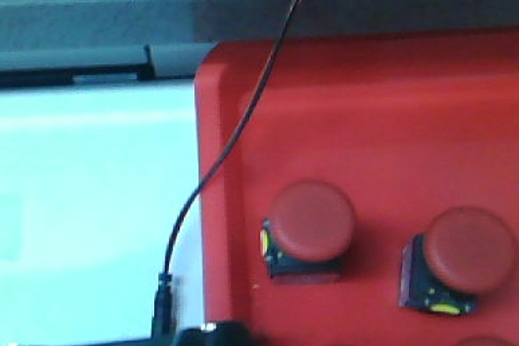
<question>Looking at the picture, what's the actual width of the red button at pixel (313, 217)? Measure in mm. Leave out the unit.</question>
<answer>37</answer>
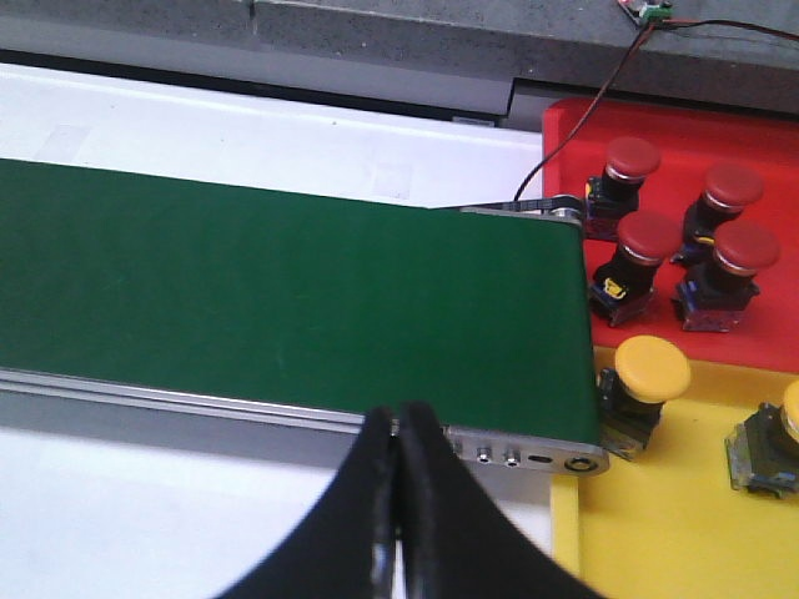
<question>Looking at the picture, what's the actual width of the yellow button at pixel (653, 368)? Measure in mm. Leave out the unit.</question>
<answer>37</answer>
